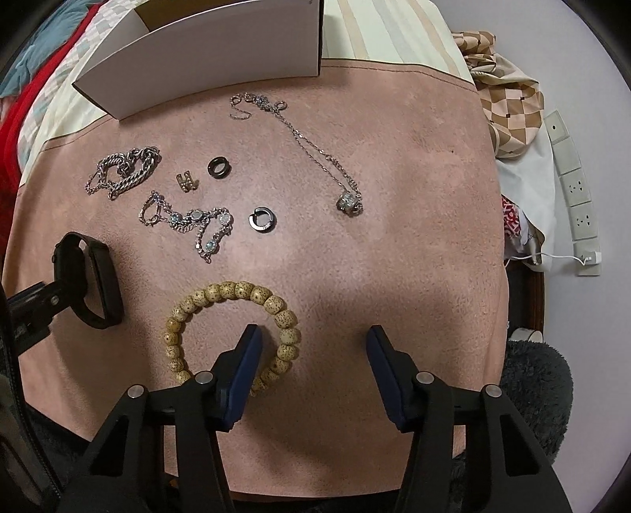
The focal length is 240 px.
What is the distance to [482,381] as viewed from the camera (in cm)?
12.6

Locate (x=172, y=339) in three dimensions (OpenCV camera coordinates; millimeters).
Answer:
(-83, 42, 121)

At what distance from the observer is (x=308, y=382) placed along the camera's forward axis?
0.416 feet

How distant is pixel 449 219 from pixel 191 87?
20.4 centimetres

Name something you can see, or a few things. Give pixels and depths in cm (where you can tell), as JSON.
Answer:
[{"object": "bead bracelet", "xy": [233, 328]}, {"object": "white box", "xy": [205, 63]}, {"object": "pink mat", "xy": [394, 178], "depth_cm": 13.2}]

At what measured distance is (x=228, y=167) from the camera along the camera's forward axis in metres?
0.13

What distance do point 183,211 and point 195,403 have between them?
11.2 centimetres

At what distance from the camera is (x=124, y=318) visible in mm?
129

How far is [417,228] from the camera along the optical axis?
13.0 cm

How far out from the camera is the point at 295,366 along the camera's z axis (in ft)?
0.42

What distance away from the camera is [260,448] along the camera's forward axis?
0.12 meters

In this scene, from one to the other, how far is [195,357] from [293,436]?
78 millimetres

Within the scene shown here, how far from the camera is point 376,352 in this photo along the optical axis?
3.96 inches

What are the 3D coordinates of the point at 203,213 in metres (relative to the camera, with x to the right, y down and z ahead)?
(-0.064, -0.032, 0.130)

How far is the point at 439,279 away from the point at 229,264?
12.1cm
